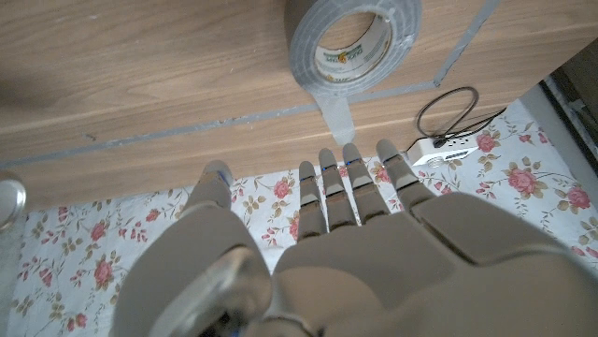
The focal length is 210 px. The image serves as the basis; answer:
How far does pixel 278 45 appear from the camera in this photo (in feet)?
0.822

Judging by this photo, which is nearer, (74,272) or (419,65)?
(419,65)

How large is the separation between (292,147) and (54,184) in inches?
26.92

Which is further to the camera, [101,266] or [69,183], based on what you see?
[101,266]

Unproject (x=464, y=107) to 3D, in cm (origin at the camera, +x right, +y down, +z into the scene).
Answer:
(32.1, -11.5, 39.1)

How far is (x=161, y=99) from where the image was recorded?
12.49 inches

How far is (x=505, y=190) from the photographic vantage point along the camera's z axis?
23.93 inches

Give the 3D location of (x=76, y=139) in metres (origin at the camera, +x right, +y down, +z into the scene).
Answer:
(-0.417, -0.059, 0.397)

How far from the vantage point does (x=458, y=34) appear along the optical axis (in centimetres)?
25.5

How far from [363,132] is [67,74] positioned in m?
0.477

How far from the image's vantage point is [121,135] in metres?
0.394

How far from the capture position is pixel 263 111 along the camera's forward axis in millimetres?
360

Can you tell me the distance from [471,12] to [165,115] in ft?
1.435

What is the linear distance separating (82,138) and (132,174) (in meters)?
0.179

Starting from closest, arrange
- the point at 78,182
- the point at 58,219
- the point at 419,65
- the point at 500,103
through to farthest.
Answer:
the point at 419,65 → the point at 500,103 → the point at 78,182 → the point at 58,219

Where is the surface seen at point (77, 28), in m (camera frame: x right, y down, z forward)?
(-0.226, -0.138, 0.216)

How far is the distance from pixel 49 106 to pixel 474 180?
96.5 centimetres

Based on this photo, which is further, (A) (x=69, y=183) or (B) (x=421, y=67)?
(A) (x=69, y=183)

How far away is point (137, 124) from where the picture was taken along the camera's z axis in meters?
0.366

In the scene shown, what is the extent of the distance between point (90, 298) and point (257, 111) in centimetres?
85.3

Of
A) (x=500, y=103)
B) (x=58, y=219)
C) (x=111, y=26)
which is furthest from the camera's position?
(x=58, y=219)

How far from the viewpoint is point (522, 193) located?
0.603m

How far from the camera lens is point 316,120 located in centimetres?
39.4
